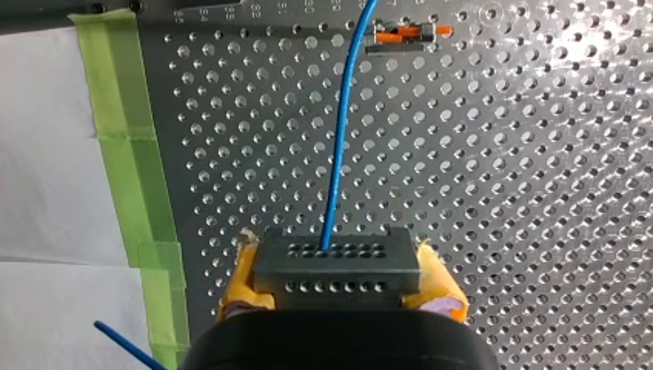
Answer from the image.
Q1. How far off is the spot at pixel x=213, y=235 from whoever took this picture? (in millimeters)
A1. 408 millimeters

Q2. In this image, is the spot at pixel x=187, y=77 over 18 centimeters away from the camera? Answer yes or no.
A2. yes

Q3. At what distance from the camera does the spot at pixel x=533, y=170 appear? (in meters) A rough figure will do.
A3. 0.36 meters

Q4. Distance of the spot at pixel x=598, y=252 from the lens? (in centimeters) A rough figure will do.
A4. 38 centimeters

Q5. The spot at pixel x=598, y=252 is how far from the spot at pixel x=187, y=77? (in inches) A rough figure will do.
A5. 14 inches

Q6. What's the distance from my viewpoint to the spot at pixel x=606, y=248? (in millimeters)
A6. 378 millimeters

